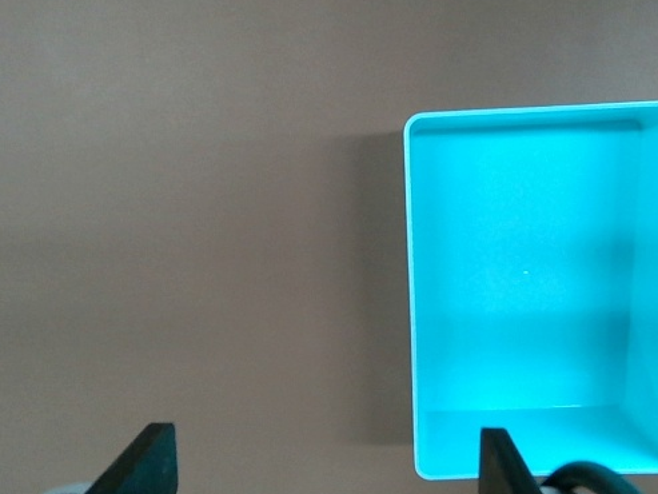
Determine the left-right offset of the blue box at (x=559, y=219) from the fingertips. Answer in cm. 20.5 centimetres to the right
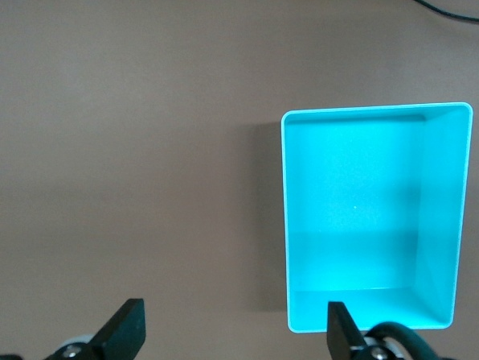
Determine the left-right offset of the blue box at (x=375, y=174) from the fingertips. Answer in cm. 20.4 centimetres to the right
